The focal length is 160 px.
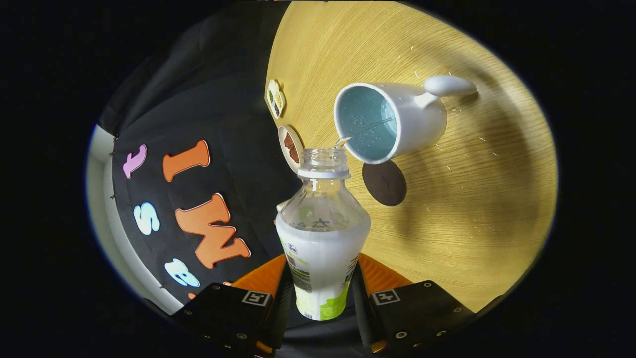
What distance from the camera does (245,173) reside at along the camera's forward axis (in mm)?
636

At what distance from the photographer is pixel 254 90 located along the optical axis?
0.66 metres

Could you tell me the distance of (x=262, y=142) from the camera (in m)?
0.67

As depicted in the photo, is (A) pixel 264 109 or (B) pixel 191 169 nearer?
(B) pixel 191 169

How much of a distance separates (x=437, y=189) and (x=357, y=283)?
0.552ft

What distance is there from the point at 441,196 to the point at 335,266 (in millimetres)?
178

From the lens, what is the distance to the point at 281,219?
0.09 metres

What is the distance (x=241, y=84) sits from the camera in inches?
24.92

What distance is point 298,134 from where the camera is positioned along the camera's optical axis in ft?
1.55

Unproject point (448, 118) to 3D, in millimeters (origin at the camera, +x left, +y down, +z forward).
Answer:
(-129, -80, 116)

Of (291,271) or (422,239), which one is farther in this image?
(422,239)

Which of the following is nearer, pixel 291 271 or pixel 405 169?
pixel 291 271

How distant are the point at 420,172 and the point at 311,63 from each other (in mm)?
321

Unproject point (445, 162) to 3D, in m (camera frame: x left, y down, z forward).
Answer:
(-0.142, -0.031, 0.150)

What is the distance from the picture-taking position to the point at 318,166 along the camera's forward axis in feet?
0.29

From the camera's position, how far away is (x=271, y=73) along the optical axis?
42.4 centimetres

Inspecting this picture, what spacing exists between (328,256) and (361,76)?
0.26m
